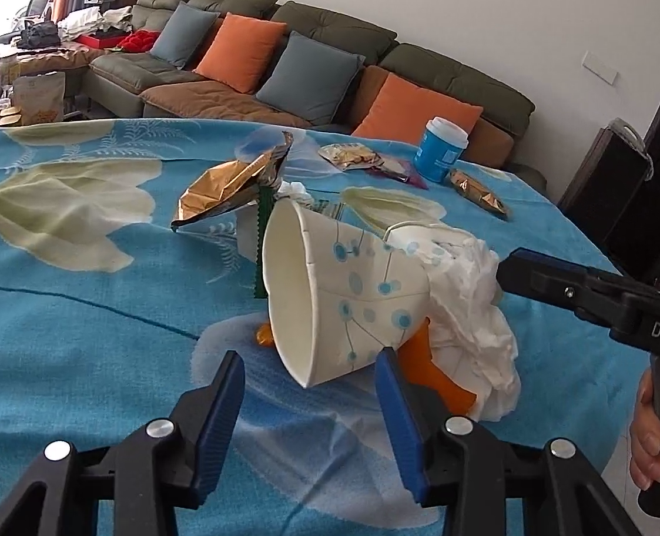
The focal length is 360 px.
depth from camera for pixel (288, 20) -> 156.3 centimetres, roughly.
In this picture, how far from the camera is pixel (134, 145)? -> Estimated at 28.1 centimetres.
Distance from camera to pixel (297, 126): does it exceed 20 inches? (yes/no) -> Yes
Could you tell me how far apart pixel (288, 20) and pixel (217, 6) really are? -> It's about 56.3 centimetres.
